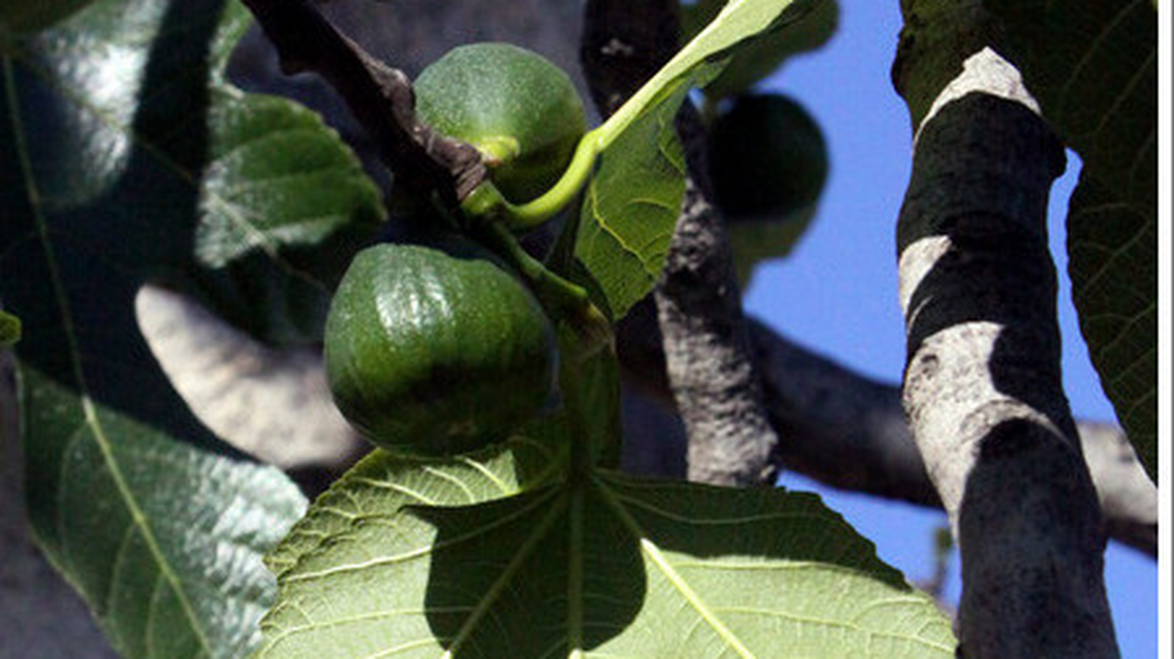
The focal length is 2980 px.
The real width of the unripe fig at (437, 349) is roughly 3.9 cm.
